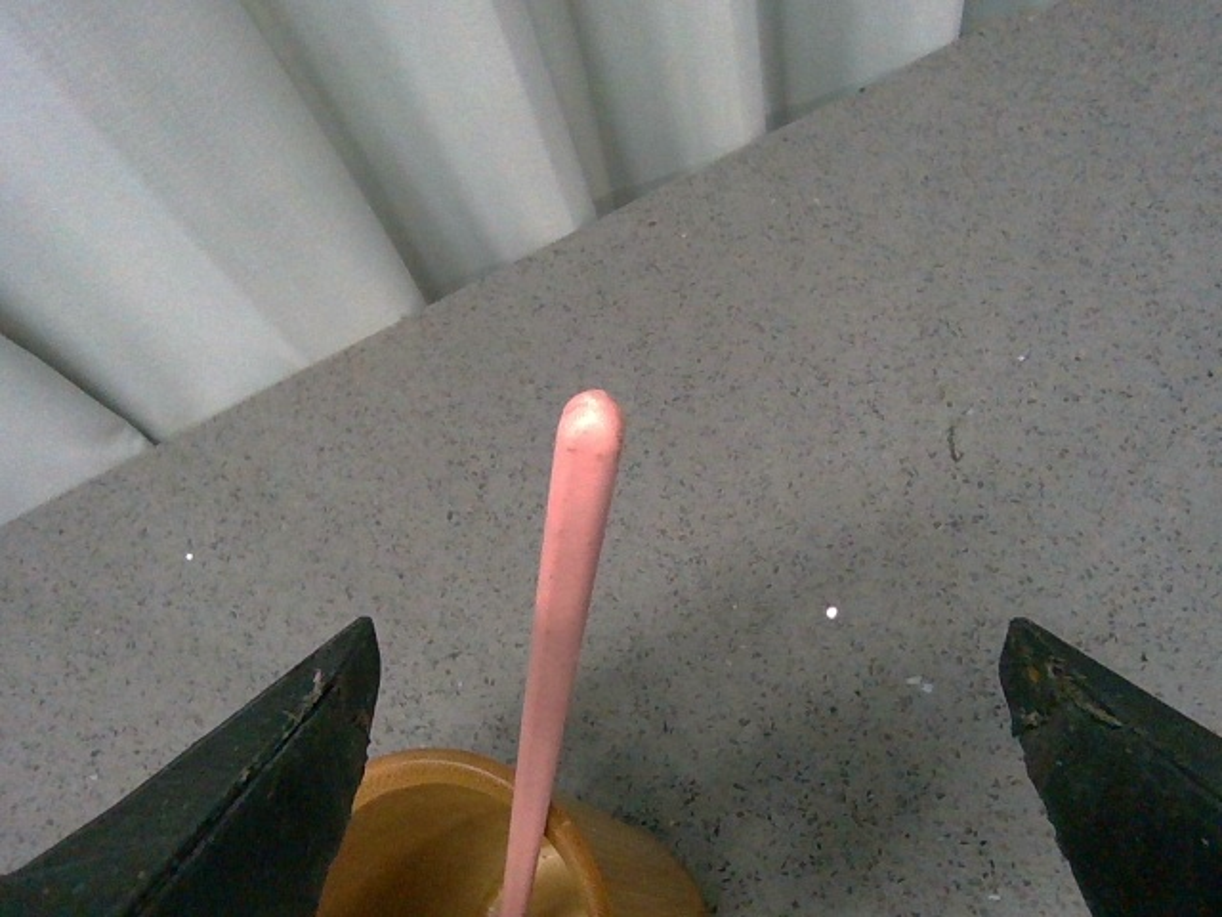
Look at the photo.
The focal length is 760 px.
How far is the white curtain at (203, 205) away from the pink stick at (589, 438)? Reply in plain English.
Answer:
Approximately 31.8 cm.
